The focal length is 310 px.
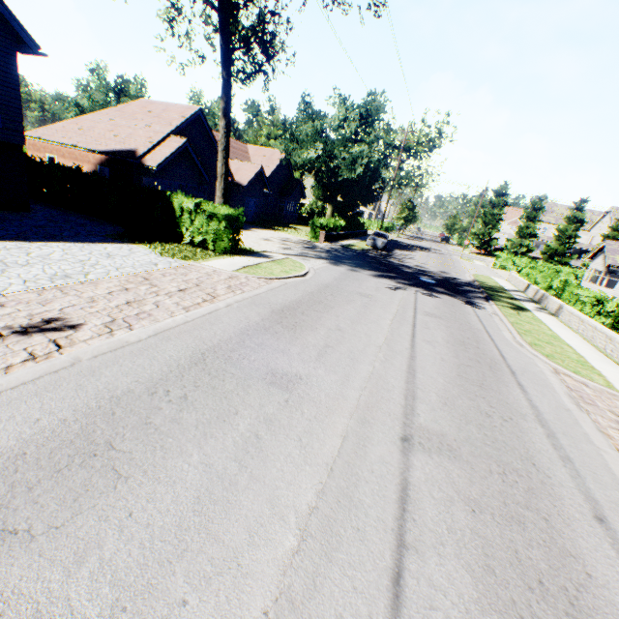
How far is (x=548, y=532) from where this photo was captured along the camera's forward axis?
391 centimetres

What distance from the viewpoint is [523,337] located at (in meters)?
11.7

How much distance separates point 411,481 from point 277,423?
2063 mm

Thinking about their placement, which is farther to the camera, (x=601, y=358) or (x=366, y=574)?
(x=601, y=358)

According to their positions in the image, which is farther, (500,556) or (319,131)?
(319,131)

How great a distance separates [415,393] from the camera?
645 centimetres

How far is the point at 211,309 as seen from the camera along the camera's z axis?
27.5ft

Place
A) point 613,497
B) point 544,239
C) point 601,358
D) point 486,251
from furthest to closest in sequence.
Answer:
point 544,239, point 486,251, point 601,358, point 613,497

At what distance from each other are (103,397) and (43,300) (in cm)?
409

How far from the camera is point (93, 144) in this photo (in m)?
20.3

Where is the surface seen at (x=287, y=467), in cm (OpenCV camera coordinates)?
(-28, 207, 404)

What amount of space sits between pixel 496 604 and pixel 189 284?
9460 millimetres

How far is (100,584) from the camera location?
2.56 metres

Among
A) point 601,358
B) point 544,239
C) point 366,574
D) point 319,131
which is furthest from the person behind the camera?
point 544,239

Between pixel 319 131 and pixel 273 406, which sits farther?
pixel 319 131

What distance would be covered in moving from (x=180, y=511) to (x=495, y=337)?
1156 centimetres

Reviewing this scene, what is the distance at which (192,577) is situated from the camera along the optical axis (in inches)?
108

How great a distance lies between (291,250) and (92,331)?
15.0 m

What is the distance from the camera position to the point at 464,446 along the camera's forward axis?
17.0 feet

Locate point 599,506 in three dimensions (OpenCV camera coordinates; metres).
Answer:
(4.22, 2.86, 4.50)

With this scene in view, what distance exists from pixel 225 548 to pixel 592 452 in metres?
6.63

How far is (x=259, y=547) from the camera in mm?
3074

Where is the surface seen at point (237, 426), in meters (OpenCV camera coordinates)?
(-1.06, 1.71, 4.55)
